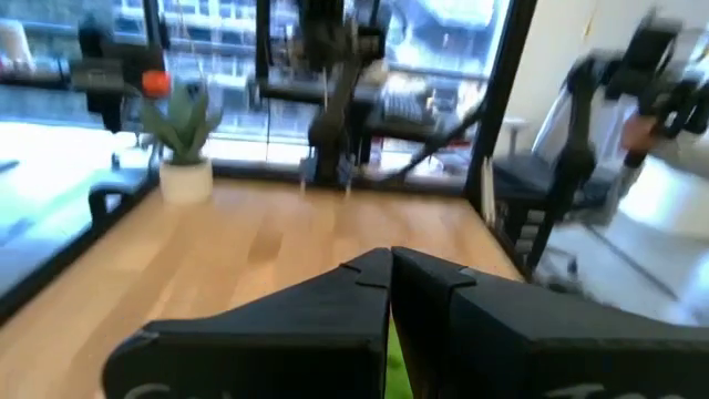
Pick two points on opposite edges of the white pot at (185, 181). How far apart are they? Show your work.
Actual size ≈ 7.3 cm
Edges: (185, 166), (187, 203)
Apparent size = √((187 − 185)² + (203 − 166)²) = 37 px
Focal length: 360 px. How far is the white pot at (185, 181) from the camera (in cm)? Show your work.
Depth = focal length × actual size / apparent size = 360 × 7.3 / 37 = 71.0 cm
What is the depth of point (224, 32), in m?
2.938
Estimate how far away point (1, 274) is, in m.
0.461
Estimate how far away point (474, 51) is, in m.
3.268
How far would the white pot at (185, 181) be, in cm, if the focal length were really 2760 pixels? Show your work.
Depth = focal length × actual size / apparent size = 2760 × 7.3 / 37 = 544.5 cm
